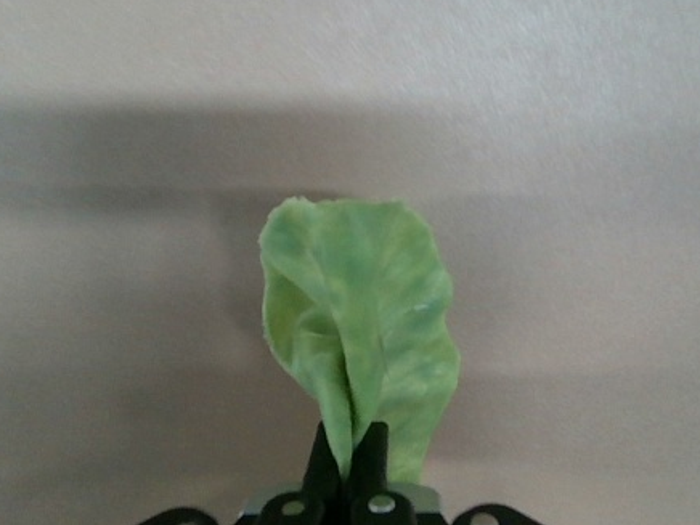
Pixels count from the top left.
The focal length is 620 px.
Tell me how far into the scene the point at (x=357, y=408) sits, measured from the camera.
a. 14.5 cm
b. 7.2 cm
a.
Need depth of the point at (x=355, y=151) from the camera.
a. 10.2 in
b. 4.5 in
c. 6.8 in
c.
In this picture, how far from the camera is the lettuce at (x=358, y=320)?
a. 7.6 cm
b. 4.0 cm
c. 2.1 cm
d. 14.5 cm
d.
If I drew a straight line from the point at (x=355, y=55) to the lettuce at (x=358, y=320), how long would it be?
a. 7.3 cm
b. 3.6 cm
a.
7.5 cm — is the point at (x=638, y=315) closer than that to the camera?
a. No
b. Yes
a.
